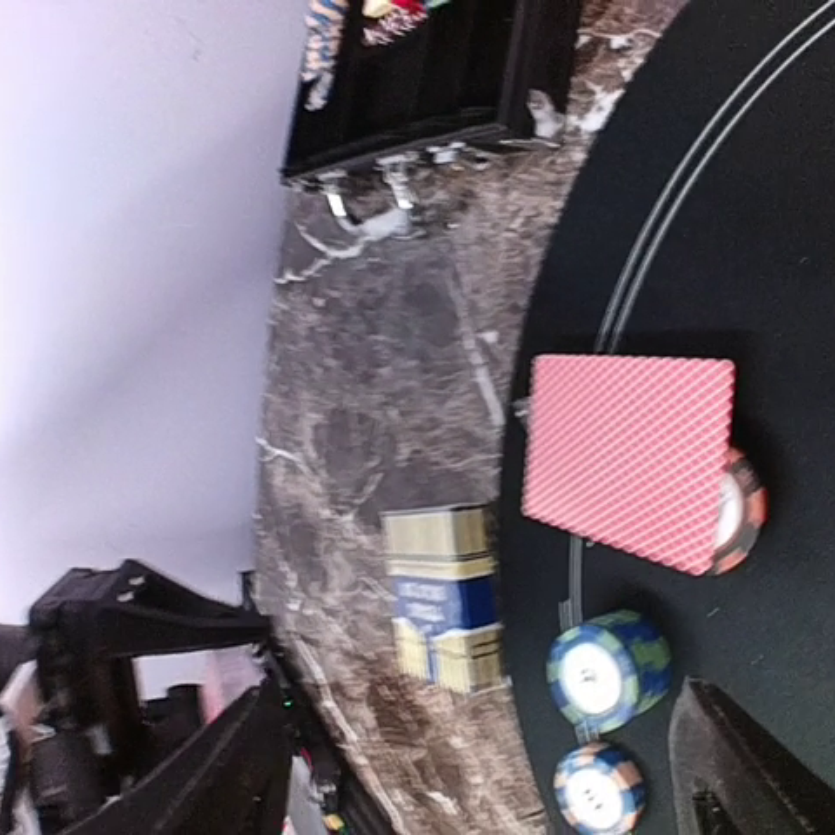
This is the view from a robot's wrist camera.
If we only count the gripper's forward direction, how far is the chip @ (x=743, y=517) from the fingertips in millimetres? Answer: 68
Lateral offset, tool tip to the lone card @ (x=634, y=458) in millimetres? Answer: right 50
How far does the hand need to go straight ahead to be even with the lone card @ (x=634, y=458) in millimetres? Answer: 104
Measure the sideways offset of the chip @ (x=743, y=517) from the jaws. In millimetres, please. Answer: right 75
